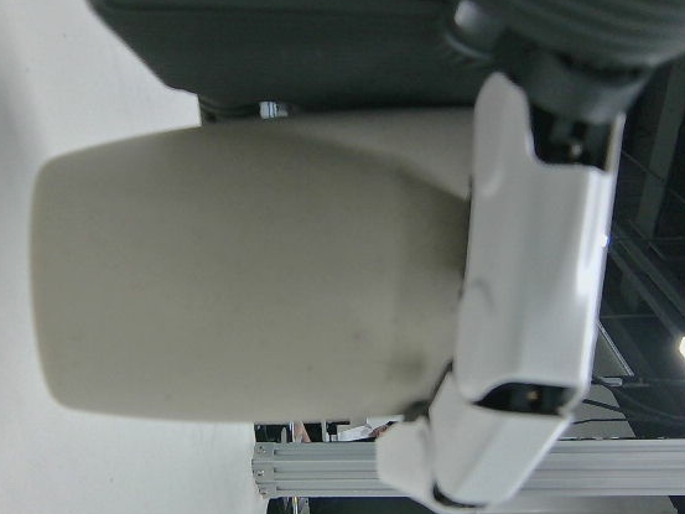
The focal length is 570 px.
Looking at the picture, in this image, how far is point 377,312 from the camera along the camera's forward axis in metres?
0.098

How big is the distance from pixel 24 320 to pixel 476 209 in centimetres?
21.9

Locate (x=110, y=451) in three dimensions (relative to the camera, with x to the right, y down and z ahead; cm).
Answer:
(-12.8, 10.7, 31.2)

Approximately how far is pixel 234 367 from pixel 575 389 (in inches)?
2.17

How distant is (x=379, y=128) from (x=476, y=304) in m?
0.039

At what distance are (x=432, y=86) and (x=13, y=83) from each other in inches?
8.22

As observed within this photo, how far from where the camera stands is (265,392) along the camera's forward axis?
10.4 cm

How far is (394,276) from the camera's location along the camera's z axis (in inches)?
3.85

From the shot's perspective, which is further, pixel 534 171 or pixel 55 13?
pixel 55 13

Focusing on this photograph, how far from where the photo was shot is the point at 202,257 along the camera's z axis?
9.8 centimetres

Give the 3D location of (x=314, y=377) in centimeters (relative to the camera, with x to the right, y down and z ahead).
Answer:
(-0.5, 2.1, 10.1)

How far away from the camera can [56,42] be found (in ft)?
0.875

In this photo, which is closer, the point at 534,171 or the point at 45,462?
the point at 534,171

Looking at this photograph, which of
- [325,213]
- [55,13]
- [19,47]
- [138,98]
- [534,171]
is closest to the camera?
[534,171]

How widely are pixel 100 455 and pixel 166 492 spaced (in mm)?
111

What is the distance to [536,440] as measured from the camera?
84mm

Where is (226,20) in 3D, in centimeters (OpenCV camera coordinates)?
(-1.5, -3.1, 7.6)

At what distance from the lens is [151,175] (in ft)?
0.337

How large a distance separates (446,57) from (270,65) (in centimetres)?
2.7

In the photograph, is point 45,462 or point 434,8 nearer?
point 434,8

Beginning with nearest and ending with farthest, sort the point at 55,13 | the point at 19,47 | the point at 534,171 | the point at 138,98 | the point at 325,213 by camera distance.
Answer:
the point at 534,171
the point at 325,213
the point at 19,47
the point at 55,13
the point at 138,98

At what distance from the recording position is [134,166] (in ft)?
0.344

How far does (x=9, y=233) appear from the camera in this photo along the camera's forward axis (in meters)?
0.227
